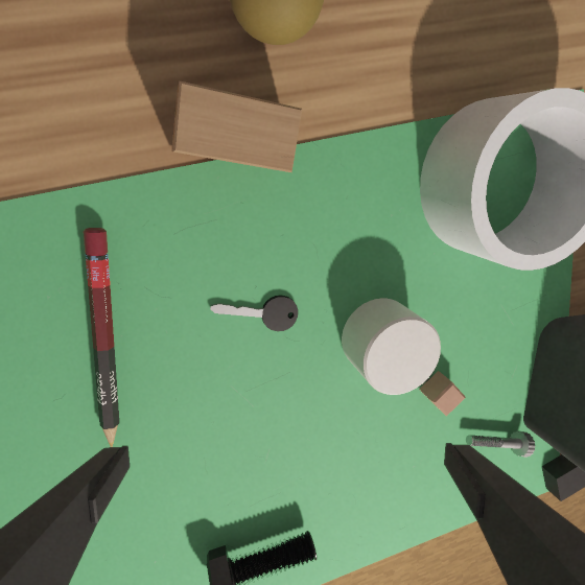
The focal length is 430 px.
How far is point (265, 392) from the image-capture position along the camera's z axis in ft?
0.91

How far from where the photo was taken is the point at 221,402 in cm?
27.0

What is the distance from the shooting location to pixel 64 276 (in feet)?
0.73

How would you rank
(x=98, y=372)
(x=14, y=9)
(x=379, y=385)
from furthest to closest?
(x=379, y=385), (x=98, y=372), (x=14, y=9)

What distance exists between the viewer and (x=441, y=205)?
0.25m

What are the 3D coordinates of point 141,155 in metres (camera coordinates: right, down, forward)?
(-0.075, -0.069, 0.217)

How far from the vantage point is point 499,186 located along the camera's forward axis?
0.28 metres

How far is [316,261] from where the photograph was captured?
0.848ft

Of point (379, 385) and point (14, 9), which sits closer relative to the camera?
point (14, 9)

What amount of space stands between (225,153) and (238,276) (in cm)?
7.7

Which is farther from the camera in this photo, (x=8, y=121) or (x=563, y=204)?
(x=563, y=204)

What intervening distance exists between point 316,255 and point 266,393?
0.09m

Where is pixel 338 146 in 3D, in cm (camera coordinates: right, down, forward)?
(2.6, -8.1, 24.1)

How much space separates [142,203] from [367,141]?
0.13 metres

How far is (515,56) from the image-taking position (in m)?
0.26

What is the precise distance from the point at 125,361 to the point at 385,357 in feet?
0.49

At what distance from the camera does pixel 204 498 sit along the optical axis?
28.9 centimetres
